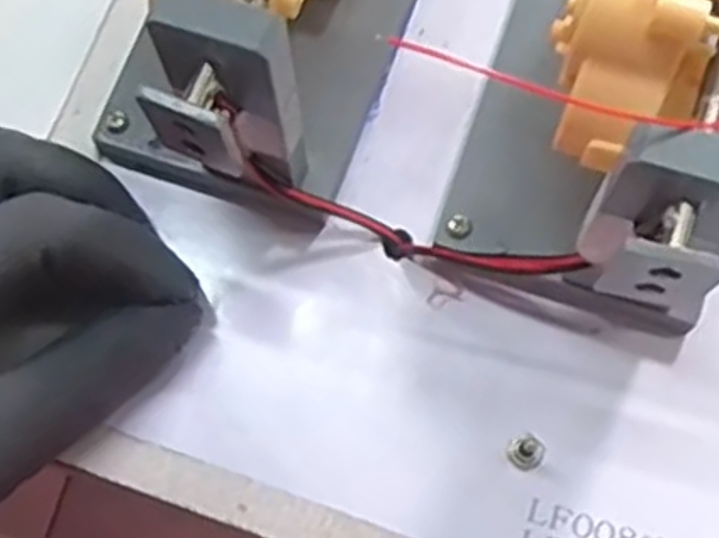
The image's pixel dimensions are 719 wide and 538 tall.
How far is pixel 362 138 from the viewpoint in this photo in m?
0.284

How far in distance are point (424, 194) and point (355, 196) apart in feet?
0.064

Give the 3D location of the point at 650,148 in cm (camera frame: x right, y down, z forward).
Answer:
(5.4, -2.2, 19.2)

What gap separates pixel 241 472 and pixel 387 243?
73 mm

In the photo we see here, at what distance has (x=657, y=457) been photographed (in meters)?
0.256

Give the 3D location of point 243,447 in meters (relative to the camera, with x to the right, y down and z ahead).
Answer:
(-0.031, 0.047, 0.260)

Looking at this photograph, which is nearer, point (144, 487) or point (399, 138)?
point (144, 487)

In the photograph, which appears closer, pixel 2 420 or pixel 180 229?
pixel 2 420

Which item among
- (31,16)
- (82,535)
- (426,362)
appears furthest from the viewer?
(31,16)

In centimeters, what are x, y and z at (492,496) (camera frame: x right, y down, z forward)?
(3.3, 5.7, 25.4)

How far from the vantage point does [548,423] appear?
0.260 meters

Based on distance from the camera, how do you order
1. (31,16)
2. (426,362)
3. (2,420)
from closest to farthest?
(2,420) < (426,362) < (31,16)

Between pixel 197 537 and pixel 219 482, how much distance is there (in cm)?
9.0

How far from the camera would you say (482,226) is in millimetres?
267

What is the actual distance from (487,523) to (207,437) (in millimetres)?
75

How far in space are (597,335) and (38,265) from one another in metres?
0.143

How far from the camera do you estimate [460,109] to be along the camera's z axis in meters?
0.286

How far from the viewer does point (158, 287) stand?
0.819ft

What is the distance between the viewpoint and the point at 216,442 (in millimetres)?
260

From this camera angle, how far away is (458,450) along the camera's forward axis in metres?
0.259

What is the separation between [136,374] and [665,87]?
14.3 centimetres

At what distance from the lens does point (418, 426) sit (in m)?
0.261

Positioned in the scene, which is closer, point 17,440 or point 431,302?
point 17,440
